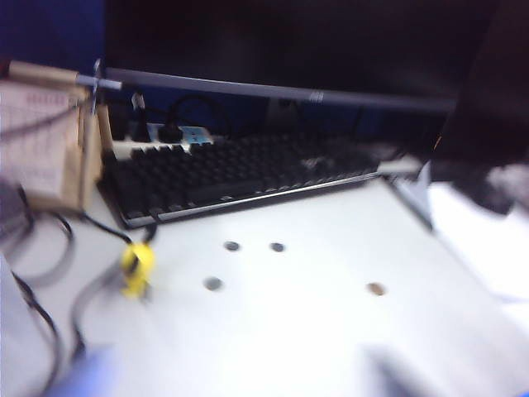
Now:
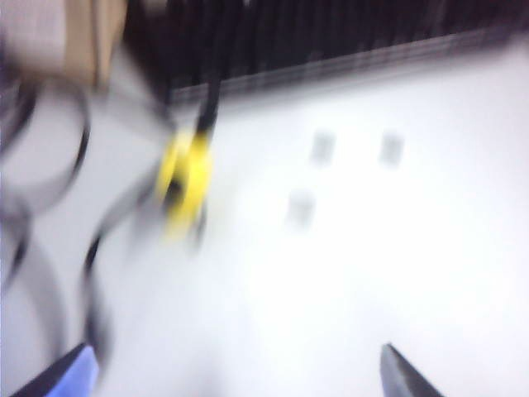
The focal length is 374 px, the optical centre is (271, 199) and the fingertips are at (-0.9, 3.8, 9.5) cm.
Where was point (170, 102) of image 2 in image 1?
[128, 226]
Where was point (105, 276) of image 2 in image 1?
[86, 324]
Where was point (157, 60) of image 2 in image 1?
[120, 202]
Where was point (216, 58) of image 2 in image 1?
[160, 199]
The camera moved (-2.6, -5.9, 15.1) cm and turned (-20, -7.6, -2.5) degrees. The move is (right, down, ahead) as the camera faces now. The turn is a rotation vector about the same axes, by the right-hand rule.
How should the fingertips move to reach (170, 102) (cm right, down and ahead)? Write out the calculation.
In image 1: (128, 226)
Lens distortion: small, but the shift is too small to rely on once the turn is undone
Depth ≈ 28.1 cm
Right of the camera = (x - centre x) * depth / focal length = (170 - 271) * 28.1 / 374 = -7.6 cm
Down from the camera = (y - centre y) * depth / focal length = (102 - 199) * 28.1 / 374 = -7.3 cm
Offset = (right, down, depth) - fingertips = (-7.6, -7.3, 28.1) - (-0.9, 3.8, 9.5) = (-6.7, -11.1, 18.6) cm
Would closing now pinch that exact spot? no
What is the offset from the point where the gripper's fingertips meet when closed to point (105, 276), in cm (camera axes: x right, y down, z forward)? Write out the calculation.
In image 1: (86, 324)
Lens distortion: small
Without the rotation = (86, 324) rotated by (20, 7.6, 2.5) degrees = (150, 180)
Parallax in y = 180 - 276 = -96 px
Pixels from centre = 180 - 199 = -19 px
Depth = (focal length * move down - pixels from centre * move ahead) / parallax = (374 * (-5.9) - (-19) * 15.1) / (-96) = (-2206.6 - (-286.9)) / (-96) = -1919.7 / (-96) = 20.0 cm
Right of the camera = (x - centre x) * depth / focal length = (105 - 271) * 20.0 / 374 = -8.9 cm
Down from the camera = (y - centre y) * depth / focal length = (276 - 199) * 20.0 / 374 = 4.1 cm
Offset = (right, down, depth) - fingertips = (-8.9, 4.1, 20.0) - (-0.9, 3.8, 9.5) = (-8.0, 0.3, 10.5) cm
Would closing now pinch that exact spot? no
